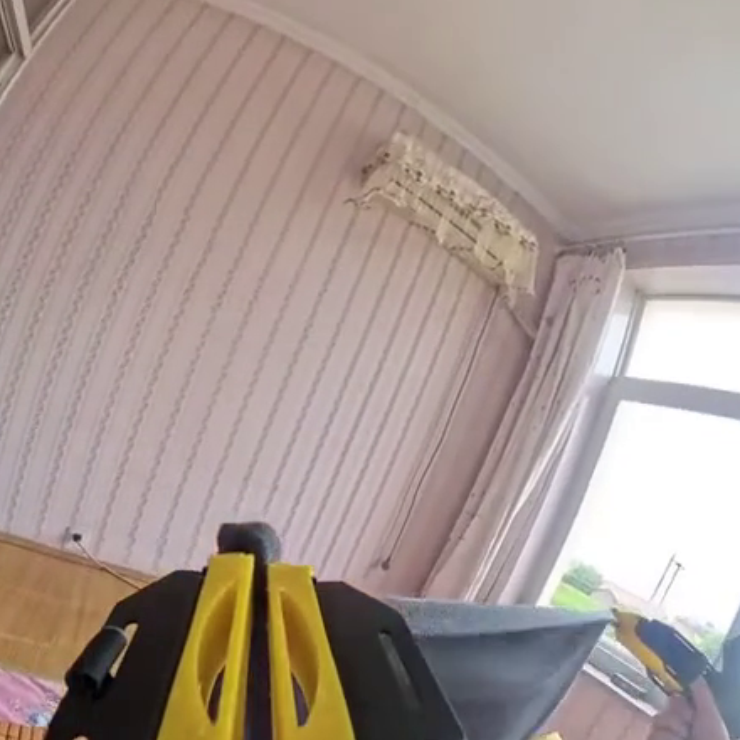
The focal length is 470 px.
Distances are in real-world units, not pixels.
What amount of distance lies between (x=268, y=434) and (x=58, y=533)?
90.9 cm

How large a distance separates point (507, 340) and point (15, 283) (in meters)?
2.139

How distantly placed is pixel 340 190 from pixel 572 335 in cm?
121.3

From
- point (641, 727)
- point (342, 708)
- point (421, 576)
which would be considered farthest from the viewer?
point (421, 576)

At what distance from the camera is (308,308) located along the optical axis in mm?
1925

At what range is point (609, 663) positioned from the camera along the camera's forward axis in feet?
5.036

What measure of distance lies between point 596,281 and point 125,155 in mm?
2097

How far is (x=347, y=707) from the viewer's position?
6.5 cm

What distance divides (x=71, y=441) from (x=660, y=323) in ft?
9.034

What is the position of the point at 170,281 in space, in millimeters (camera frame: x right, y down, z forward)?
(-694, -356, 1664)

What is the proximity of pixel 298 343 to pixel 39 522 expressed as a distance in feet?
3.973

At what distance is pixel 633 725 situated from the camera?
1216 millimetres

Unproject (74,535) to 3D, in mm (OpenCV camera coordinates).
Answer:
(-1091, 549, 1445)

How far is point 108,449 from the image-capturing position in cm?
153.7

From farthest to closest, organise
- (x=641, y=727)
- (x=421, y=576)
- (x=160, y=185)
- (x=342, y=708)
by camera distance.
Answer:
(x=421, y=576) → (x=160, y=185) → (x=641, y=727) → (x=342, y=708)

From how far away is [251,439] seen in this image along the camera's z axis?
5.950 feet

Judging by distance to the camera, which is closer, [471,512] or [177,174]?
[177,174]

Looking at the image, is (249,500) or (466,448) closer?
(249,500)

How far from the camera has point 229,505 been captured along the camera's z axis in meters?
1.768

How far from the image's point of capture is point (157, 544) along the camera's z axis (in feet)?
5.284

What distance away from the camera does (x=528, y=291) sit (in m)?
2.255

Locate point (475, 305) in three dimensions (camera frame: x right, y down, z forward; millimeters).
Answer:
(496, -322, 2323)
